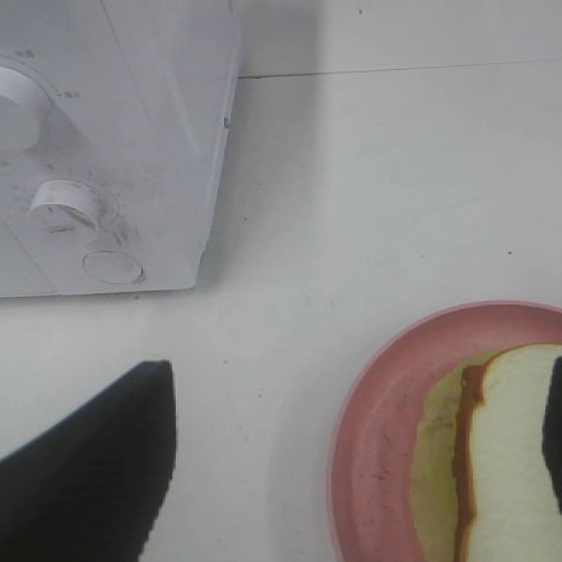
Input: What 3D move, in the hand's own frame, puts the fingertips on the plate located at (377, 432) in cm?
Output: 1.5 right; 16.2 down; 20.3 forward
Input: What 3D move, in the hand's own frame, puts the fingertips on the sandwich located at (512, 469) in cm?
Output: 7.7 right; 14.1 down; 14.7 forward
